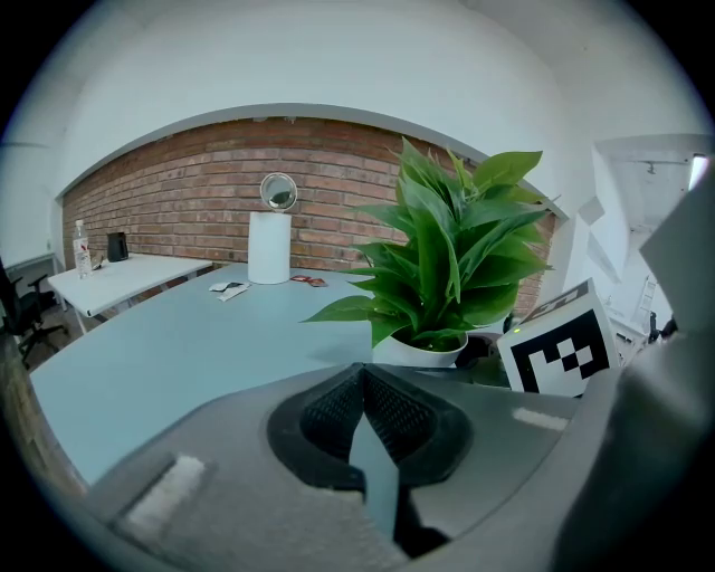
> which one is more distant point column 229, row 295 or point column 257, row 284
point column 257, row 284
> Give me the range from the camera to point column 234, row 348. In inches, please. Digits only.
8.4
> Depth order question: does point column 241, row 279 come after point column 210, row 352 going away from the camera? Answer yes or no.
yes
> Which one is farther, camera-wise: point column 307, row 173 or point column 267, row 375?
point column 307, row 173
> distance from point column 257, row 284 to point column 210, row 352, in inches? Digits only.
12.4
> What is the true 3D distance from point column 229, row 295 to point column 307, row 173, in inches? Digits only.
22.1
